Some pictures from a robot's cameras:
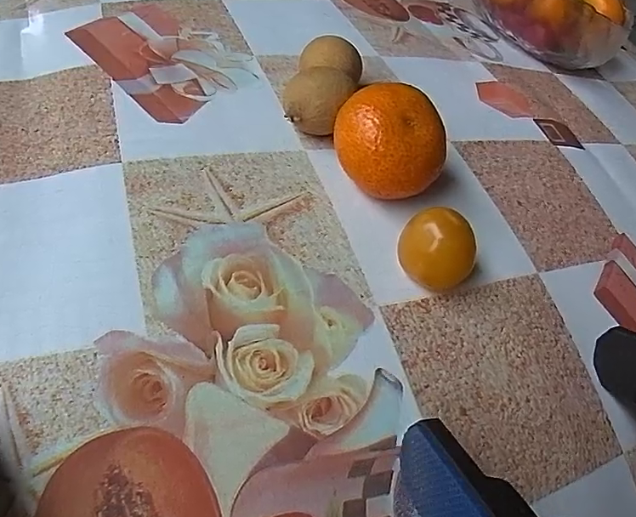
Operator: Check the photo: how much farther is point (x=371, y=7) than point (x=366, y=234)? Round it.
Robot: 12 cm
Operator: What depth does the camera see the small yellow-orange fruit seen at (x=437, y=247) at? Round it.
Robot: 14 cm
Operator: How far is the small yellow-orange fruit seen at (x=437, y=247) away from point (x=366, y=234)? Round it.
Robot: 3 cm
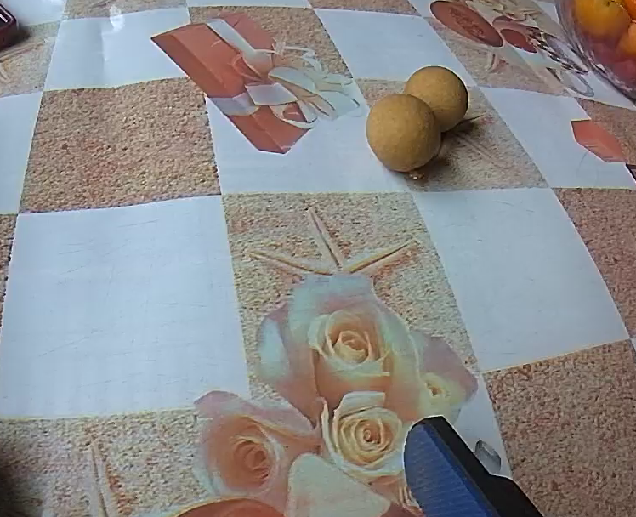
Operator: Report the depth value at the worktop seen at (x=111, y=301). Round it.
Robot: 13 cm
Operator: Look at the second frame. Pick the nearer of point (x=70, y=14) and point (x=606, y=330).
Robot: point (x=606, y=330)
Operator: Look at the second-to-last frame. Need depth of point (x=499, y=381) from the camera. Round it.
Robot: 14 cm
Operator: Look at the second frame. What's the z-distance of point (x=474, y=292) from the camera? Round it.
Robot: 15 cm
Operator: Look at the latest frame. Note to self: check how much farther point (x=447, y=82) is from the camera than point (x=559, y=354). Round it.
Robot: 4 cm
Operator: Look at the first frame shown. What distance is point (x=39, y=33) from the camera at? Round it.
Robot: 21 cm
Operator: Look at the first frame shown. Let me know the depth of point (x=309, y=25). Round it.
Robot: 25 cm
